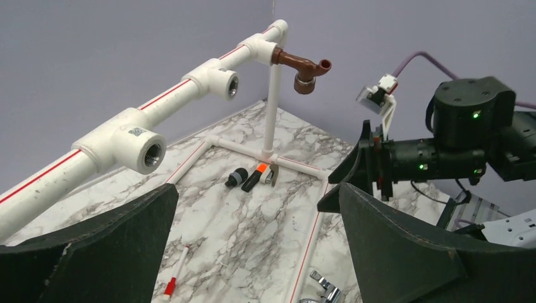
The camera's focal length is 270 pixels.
Is the statement 'the reddish-brown faucet is to the left of the gripper, as the camera sees it' true or false?
A) true
B) false
Answer:
B
Should someone who says the reddish-brown faucet appears left of the gripper in the wrist camera view be corrected?
A) no
B) yes
Answer:
B
